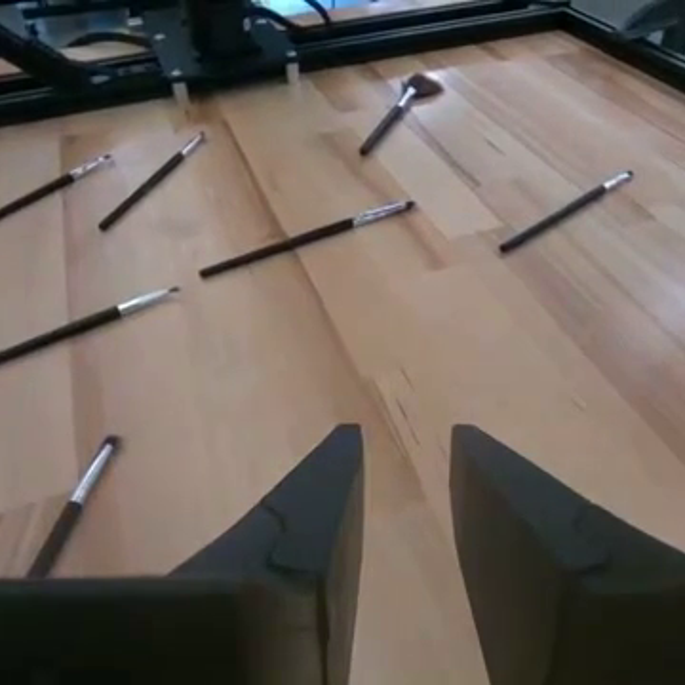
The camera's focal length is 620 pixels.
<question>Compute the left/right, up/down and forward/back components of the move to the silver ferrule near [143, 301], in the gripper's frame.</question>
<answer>Left 13.2 cm, down 4.5 cm, forward 24.8 cm.</answer>
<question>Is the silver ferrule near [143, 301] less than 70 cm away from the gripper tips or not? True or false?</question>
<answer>True.</answer>
